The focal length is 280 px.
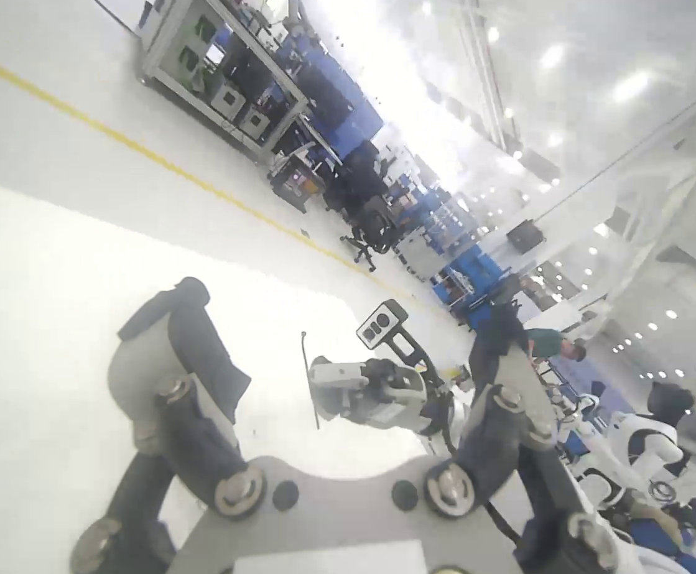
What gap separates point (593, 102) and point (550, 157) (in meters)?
1.156

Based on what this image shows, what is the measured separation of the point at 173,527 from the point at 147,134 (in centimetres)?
249.7

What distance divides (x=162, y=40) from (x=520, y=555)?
350.8 cm

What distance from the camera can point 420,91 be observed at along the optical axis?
5.844 m

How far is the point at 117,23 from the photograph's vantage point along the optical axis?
9.588 feet

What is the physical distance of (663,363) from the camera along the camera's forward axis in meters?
4.957

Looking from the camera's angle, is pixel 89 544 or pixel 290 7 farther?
pixel 290 7

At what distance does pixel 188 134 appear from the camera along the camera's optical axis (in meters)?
2.497

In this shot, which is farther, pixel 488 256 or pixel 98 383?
pixel 488 256

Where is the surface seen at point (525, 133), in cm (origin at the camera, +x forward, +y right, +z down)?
(583.0, 368.0, -315.7)

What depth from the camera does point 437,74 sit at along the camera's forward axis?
582.9cm

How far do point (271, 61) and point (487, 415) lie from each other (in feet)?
11.664

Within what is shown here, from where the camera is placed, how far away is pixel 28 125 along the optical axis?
1341 millimetres

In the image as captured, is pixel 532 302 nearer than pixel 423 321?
No

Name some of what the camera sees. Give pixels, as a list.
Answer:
- zip tie (310, 379)

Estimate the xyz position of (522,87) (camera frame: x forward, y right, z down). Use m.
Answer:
(5.325, 3.290, -3.725)

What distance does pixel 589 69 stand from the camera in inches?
170.14

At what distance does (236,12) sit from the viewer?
259.0 centimetres
